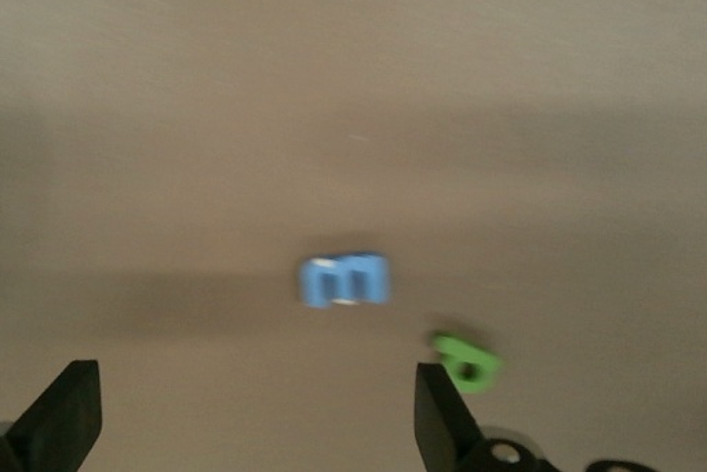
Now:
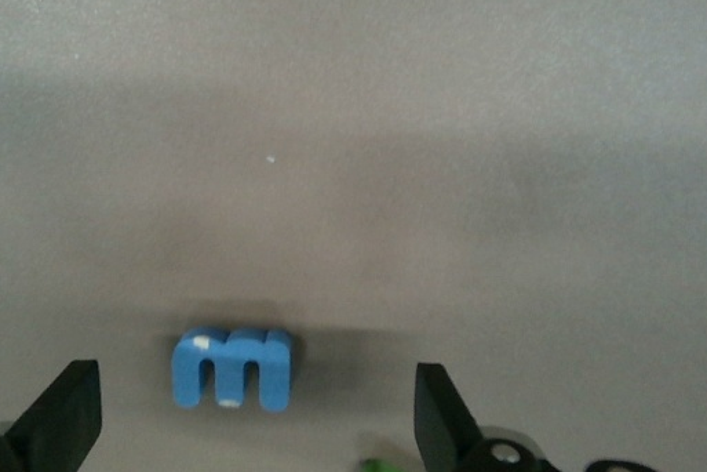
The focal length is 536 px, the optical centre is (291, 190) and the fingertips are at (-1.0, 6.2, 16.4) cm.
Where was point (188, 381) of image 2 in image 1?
[313, 290]
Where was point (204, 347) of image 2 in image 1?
[323, 265]
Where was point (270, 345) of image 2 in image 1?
[372, 259]
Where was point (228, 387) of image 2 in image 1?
[344, 290]
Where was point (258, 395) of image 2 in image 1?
[367, 293]
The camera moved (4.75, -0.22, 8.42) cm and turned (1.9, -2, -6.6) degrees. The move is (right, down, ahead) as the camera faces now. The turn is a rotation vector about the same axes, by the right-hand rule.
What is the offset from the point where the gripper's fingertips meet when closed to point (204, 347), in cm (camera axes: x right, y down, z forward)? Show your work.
Match in image 1: (323, 265)
Lens distortion: small
Without the rotation = (323, 265) rotated by (-1.9, 2, 6.6) degrees = (332, 288)
Parallax in x = 332 − 204 = 128 px
Pixels from centre = 332 − 291 = 41 px
Depth = (focal length × move right − pixels from centre × move ahead) / parallax = (536 × 4.75 − 41 × 8.42) / 128 = (2546 − 345.22) / 128 = 2200.78 / 128 = 17.2 cm
Right of the camera = (x − centre x) × depth / focal length = (204 − 291) × 17.2 / 536 = -2.8 cm
Down from the camera = (y − centre y) × depth / focal length = (347 − 190) × 17.2 / 536 = 5.0 cm
From the fingertips = (right, down, depth) − fingertips = (-2.8, 5.0, 17.2) − (-1.0, 6.2, 16.4) = (-1.8, -1.2, 0.8) cm
Between the fingers? maybe
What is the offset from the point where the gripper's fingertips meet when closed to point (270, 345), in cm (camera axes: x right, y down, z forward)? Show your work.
Match in image 1: (372, 259)
Lens distortion: small
Without the rotation = (372, 259) rotated by (-1.9, 2, 6.6) degrees = (382, 288)
Parallax in x = 382 − 270 = 112 px
Pixels from centre = 382 − 291 = 91 px
Depth = (focal length × move right − pixels from centre × move ahead) / parallax = (536 × 4.75 − 91 × 8.42) / 112 = (2546 − 766.22) / 112 = 1779.78 / 112 = 15.9 cm
Right of the camera = (x − centre x) × depth / focal length = (270 − 291) × 15.9 / 536 = -0.6 cm
Down from the camera = (y − centre y) × depth / focal length = (345 − 190) × 15.9 / 536 = 4.6 cm
From the fingertips = (right, down, depth) − fingertips = (-0.6, 4.6, 15.9) − (-1.0, 6.2, 16.4) = (0.4, -1.6, -0.5) cm
Between the fingers? maybe
